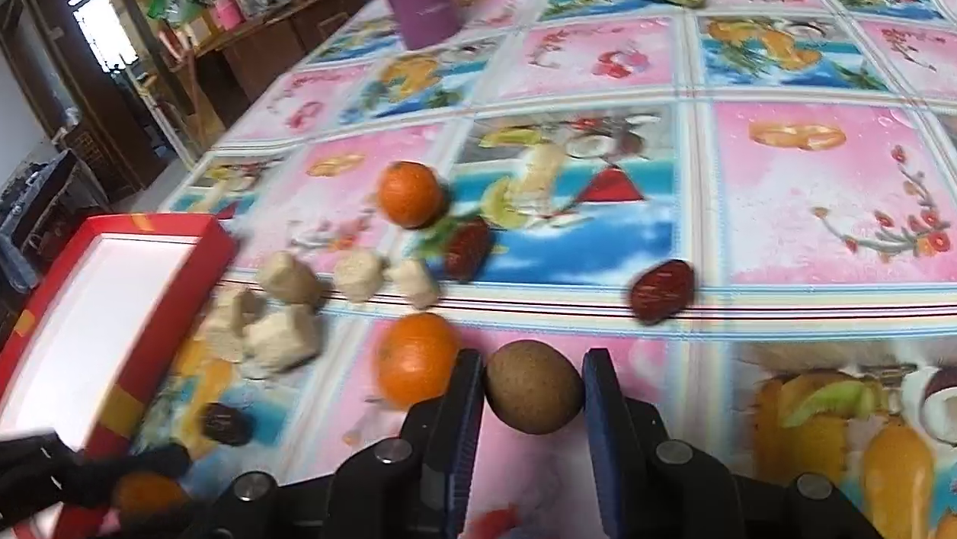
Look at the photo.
The estimated width of the wrinkled dark red date @ (664, 289) is 2 cm.
The range from the camera to the brown round fruit @ (532, 389) is 11 cm.
